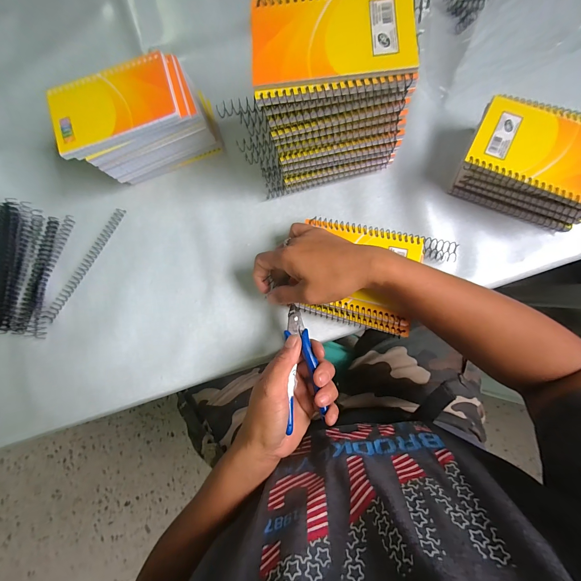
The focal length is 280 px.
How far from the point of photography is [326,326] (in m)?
0.321

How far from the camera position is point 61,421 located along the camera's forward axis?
0.331 m

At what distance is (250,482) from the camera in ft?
0.856

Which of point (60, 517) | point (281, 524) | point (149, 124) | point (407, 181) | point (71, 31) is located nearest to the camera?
point (281, 524)

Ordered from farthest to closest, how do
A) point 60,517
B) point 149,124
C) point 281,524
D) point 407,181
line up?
point 60,517 > point 407,181 > point 149,124 > point 281,524

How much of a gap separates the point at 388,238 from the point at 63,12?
0.558 meters

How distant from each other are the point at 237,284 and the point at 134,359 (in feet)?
0.501

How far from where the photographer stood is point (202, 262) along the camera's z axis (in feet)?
1.142

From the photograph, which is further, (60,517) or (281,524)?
(60,517)

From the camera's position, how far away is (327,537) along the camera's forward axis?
200 mm

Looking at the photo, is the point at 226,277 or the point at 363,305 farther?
the point at 226,277

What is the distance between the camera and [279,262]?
0.904 ft

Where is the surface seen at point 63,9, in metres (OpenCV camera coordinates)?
(-0.326, -0.403, 0.401)

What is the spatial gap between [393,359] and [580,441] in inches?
10.64

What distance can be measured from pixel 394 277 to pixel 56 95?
39.6 cm

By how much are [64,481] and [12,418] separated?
3.856 ft

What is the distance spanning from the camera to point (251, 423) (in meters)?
0.251

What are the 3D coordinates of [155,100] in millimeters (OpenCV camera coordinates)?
(-137, -193, 284)

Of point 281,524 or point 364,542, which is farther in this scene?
point 281,524

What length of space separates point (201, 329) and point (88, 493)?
133.8cm

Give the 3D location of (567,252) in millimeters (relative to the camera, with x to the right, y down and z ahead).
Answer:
(306, -42, 309)

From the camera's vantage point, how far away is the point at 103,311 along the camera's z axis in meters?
0.348

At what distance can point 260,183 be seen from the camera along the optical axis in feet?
1.163
